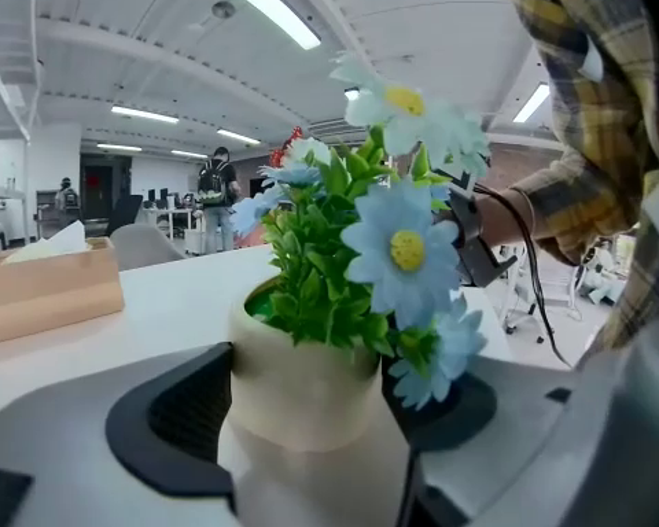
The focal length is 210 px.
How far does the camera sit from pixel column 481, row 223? 17.9 cm
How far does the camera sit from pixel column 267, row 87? 258.9 cm
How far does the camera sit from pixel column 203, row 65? 175.6 cm
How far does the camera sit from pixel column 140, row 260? 74.5 cm
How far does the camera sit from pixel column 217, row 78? 202.7 cm
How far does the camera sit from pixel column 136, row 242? 73.5 cm
